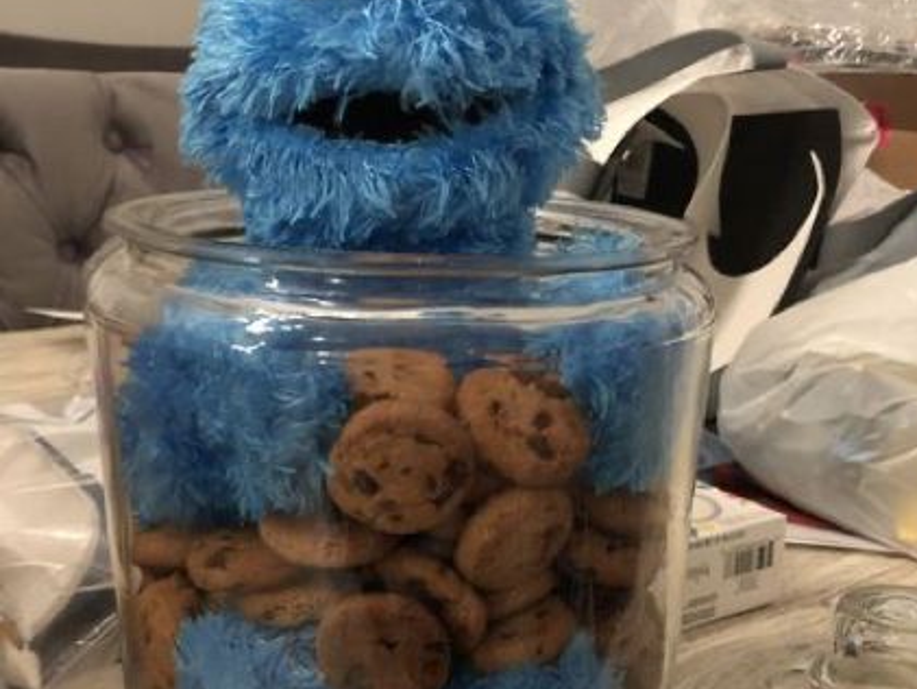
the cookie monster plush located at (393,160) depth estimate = 64.6 cm
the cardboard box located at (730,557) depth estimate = 92.5 cm
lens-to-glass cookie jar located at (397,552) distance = 63.6 cm
